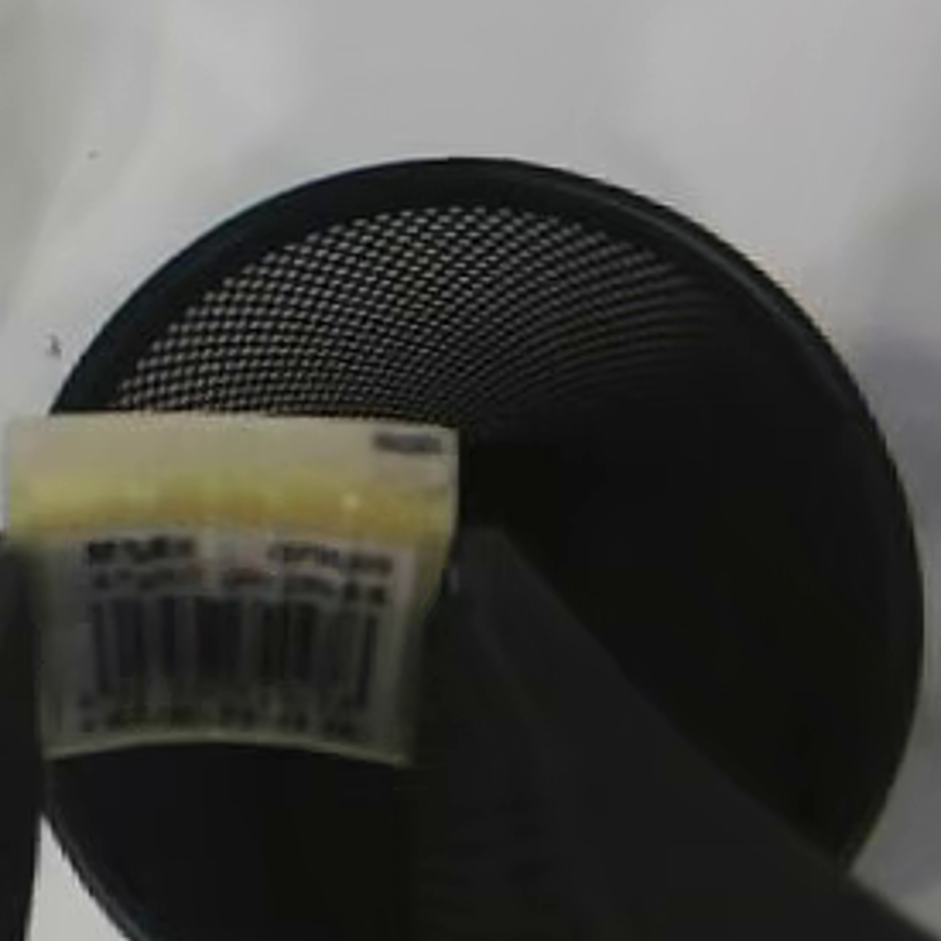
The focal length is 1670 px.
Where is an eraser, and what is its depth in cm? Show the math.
Location: (230, 590)
Opposite edges: (227, 742), (230, 414)
Apparent size = √((230 − 227)² + (742 − 414)²) = 328 px
Real size ≈ 2.4 cm
Distance from the camera = focal length × real size / apparent size = 1670 × 2.4 / 328 = 12.2 cm
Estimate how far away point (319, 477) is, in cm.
11.6
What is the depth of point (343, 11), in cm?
30.1
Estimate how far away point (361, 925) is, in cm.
15.4
